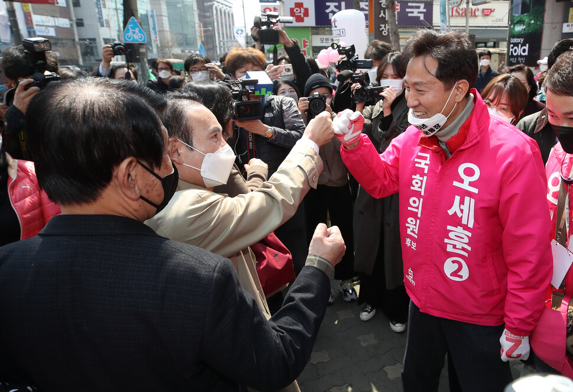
**Question:** What's the minimum gripper opening that fits around the red gloves with number seen at x=348, y=126? Give it in m. Reply in plain English.
**Answer:** I'd put it at 0.09 m.

